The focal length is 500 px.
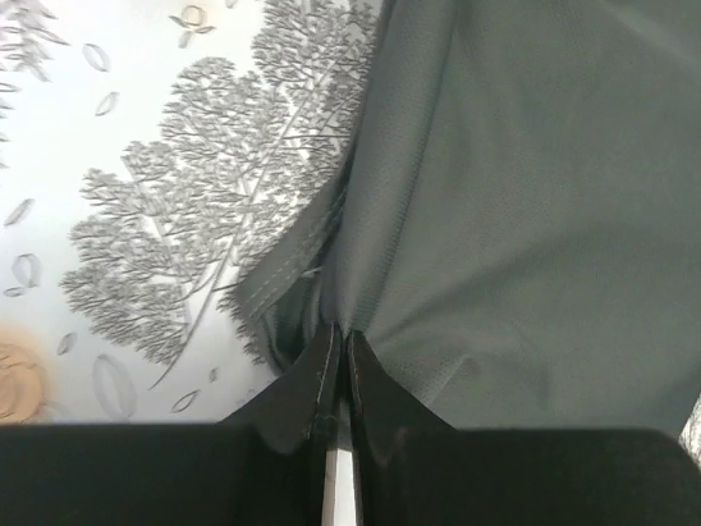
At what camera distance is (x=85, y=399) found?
0.14 metres

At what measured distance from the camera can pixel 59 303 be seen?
13.3 cm

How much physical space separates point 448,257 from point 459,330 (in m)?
0.03

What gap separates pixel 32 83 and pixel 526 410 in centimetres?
20.3

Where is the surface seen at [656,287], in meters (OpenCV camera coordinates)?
(0.142, 0.011, 0.232)

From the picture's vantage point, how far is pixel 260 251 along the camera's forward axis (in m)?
0.16

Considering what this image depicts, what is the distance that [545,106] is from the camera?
0.646 feet

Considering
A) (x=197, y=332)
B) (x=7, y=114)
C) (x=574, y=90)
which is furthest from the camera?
(x=574, y=90)

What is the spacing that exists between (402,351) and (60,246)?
0.11 meters

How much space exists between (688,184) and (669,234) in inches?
1.00

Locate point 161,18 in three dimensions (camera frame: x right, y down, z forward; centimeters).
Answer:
(-5.2, -6.8, 14.0)

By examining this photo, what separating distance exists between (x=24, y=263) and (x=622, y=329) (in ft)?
0.76

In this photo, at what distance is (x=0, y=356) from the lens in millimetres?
128

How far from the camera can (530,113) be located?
194 mm

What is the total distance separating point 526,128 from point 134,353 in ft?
0.52

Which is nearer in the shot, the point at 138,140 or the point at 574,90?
the point at 138,140

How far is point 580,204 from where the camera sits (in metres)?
0.21

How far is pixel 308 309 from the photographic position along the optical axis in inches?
6.33

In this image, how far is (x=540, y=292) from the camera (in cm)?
20.4

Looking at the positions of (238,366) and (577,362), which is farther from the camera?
(577,362)

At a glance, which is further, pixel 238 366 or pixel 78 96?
pixel 238 366

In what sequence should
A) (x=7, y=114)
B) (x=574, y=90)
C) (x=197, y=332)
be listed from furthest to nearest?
(x=574, y=90) → (x=197, y=332) → (x=7, y=114)

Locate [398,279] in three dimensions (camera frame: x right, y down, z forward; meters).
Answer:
(0.016, 0.006, 0.172)
